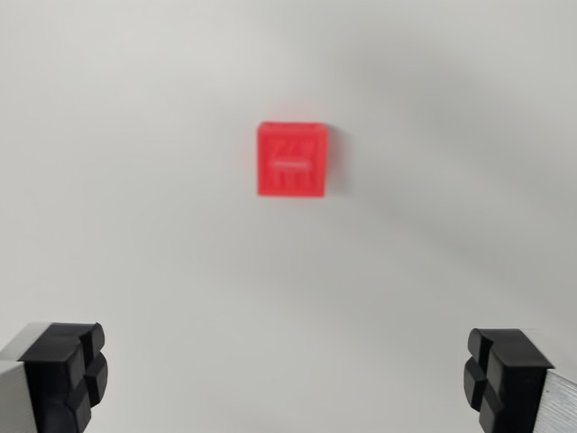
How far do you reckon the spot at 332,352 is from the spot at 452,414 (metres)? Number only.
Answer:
0.147
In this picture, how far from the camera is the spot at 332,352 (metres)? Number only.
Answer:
0.464
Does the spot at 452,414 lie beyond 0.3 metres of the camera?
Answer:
Yes
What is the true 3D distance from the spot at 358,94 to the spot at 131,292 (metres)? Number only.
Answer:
0.285
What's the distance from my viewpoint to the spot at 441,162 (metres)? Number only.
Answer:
0.410
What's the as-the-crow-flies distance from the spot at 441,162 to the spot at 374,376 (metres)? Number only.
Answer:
0.227
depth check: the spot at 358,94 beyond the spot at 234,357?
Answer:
No
